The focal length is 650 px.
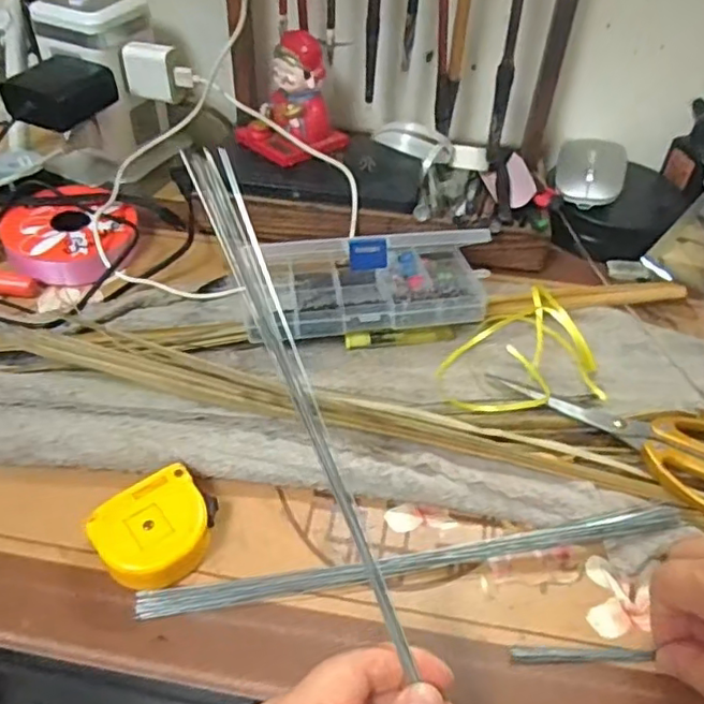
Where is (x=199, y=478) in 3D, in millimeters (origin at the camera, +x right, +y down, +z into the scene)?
(-90, 74, 382)

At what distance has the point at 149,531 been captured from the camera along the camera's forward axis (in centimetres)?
34.1

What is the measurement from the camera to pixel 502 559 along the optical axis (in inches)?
14.31

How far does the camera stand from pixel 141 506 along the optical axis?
1.152ft

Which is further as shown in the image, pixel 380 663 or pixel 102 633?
pixel 102 633

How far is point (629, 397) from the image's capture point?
1.473 feet

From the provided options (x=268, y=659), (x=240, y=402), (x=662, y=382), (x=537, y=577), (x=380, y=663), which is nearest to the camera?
(x=380, y=663)

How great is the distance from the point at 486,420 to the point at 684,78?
0.363 m

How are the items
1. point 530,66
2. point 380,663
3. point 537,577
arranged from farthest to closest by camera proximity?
1. point 530,66
2. point 537,577
3. point 380,663

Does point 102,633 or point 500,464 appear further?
point 500,464

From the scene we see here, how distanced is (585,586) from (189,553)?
0.707 ft

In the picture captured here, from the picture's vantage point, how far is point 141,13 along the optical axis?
0.537 metres

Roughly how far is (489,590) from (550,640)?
3.7 centimetres

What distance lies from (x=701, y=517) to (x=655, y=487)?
1.09 inches

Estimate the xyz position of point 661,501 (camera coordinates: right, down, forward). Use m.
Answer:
(0.178, 0.086, 0.373)

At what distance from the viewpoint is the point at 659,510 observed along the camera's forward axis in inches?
14.54

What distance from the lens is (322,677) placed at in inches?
9.89

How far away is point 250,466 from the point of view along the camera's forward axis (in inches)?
15.22

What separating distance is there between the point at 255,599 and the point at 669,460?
0.256 metres

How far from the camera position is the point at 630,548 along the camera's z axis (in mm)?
360

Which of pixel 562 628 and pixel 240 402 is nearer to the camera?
pixel 562 628

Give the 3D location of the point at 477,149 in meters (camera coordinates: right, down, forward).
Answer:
(0.113, -0.182, 0.585)

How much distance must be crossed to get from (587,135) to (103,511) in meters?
0.516
